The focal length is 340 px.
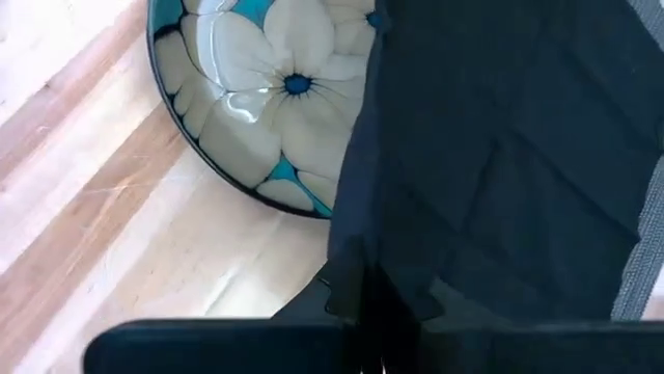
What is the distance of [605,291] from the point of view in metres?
0.355

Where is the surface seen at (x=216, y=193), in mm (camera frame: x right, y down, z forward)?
(-74, 2, 210)

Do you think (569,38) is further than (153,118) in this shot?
Yes

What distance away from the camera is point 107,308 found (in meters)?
0.188

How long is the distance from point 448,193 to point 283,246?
5.43 inches

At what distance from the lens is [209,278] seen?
0.682 feet

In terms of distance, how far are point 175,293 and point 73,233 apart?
0.064 meters

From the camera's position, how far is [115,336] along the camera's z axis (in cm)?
3.4

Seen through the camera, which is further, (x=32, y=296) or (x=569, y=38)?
(x=569, y=38)

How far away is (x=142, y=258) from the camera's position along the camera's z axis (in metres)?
0.194

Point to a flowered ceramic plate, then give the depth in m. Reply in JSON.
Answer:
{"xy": [254, 99], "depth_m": 0.212}

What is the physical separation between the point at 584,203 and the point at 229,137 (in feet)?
1.139

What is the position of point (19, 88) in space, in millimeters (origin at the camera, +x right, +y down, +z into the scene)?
(-164, -53, 173)

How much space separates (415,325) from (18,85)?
0.226 m

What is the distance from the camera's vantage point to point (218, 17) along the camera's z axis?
20.1 centimetres

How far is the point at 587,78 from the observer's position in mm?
324

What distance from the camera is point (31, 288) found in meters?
0.176

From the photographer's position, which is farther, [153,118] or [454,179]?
[454,179]
